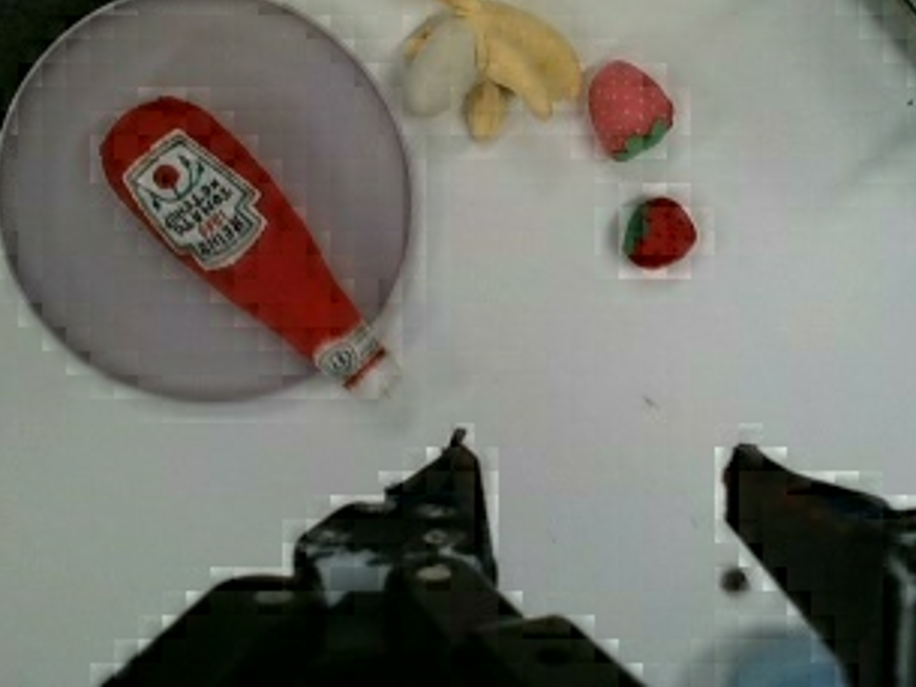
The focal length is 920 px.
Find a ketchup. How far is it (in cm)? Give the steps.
Location: (241, 238)
Edge pixels: (124, 115), (392, 382)
Apparent size = √((392 − 124)² + (382 − 115)²) = 378 px
Physical size ≈ 20.9 cm
Distance from the camera = focal length × physical size / apparent size = 920 × 20.9 / 378 = 50.9 cm
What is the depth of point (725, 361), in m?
0.57
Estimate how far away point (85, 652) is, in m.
0.55
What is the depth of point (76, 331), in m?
0.52
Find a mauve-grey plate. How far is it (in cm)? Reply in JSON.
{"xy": [79, 133], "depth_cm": 50.5}
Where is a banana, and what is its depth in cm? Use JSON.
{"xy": [500, 58], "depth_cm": 52.4}
